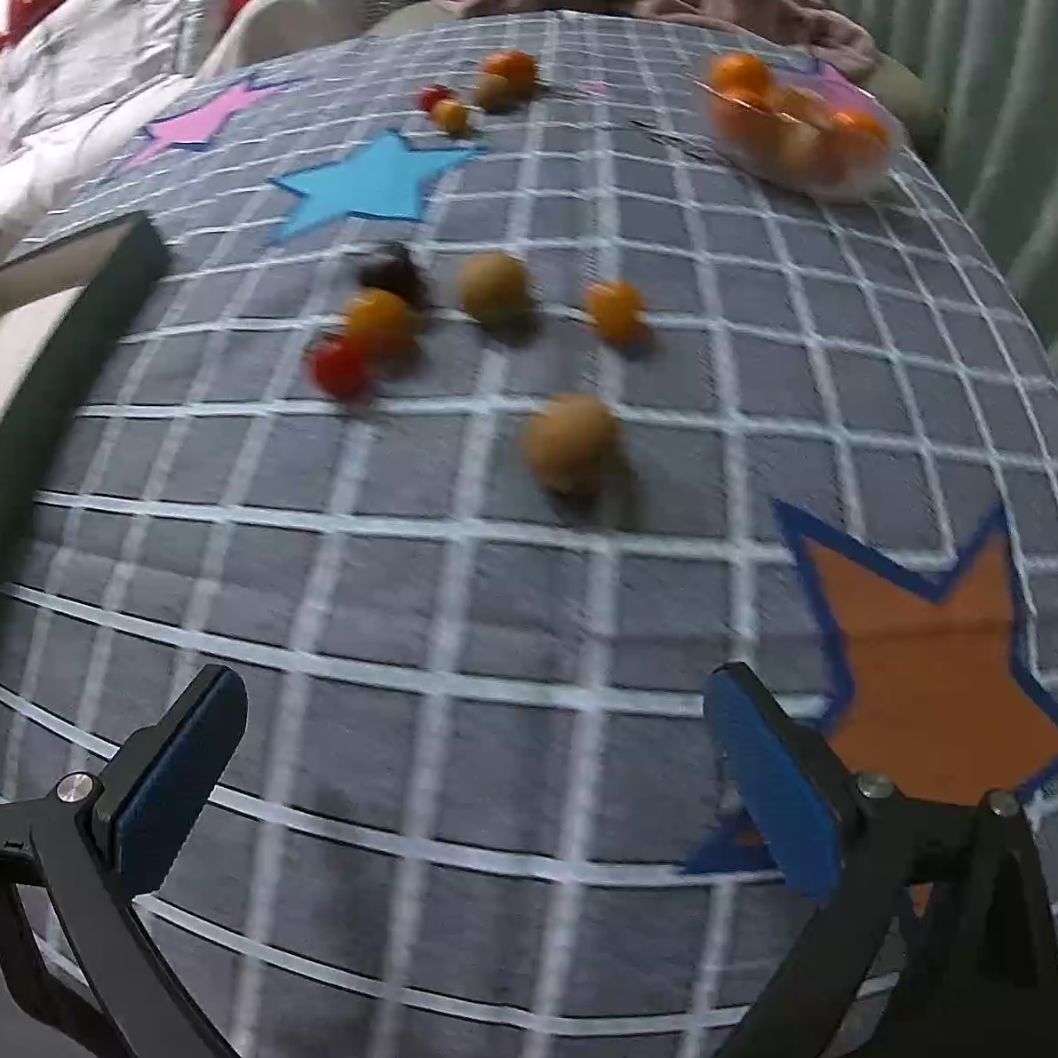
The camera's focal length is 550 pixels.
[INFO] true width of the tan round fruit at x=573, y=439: 2.5 cm
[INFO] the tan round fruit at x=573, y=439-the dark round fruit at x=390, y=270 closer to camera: the tan round fruit
